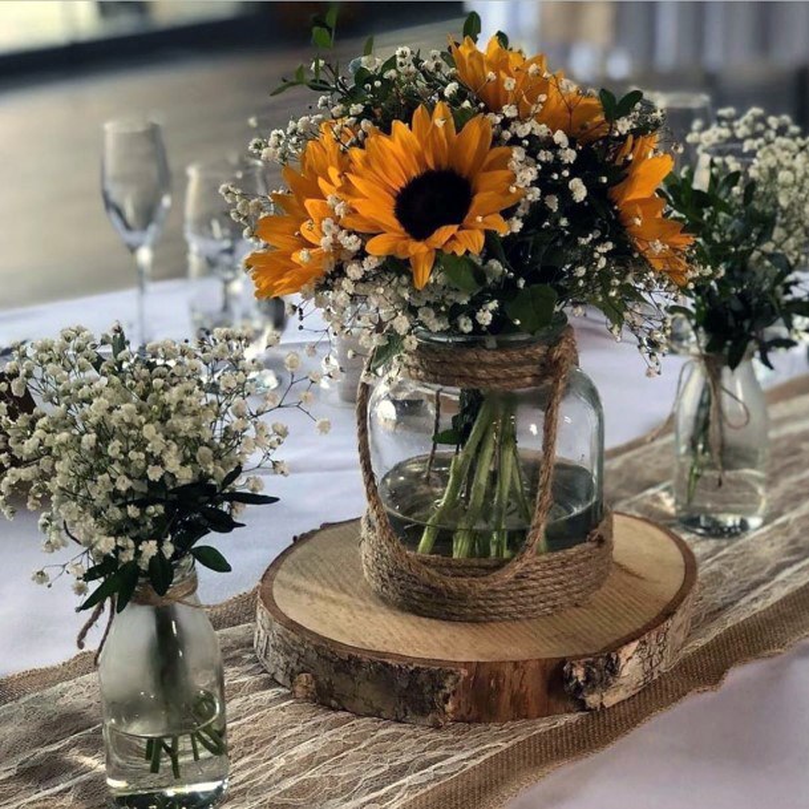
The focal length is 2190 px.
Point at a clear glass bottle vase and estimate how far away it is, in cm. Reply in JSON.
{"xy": [485, 458], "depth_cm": 136.0}
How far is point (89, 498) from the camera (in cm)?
119.1
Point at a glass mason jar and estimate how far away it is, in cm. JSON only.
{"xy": [165, 700], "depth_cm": 122.8}
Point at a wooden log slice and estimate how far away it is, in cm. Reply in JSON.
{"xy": [470, 658], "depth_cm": 133.2}
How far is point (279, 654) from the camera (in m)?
1.38
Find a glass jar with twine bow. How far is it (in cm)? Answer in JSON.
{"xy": [485, 480], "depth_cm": 136.6}
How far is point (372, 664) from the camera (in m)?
1.33
